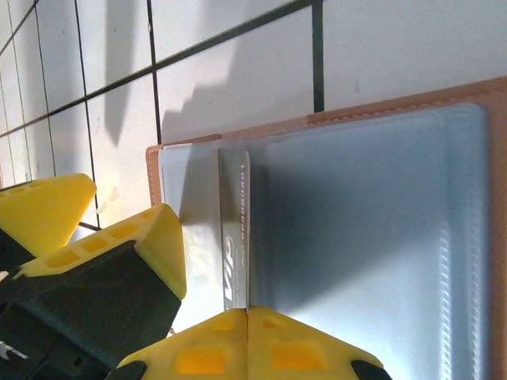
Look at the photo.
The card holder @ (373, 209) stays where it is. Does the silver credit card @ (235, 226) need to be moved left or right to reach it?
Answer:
Right
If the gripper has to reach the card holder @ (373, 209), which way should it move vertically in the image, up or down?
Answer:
Up
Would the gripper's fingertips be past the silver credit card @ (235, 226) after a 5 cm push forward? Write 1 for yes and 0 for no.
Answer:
1
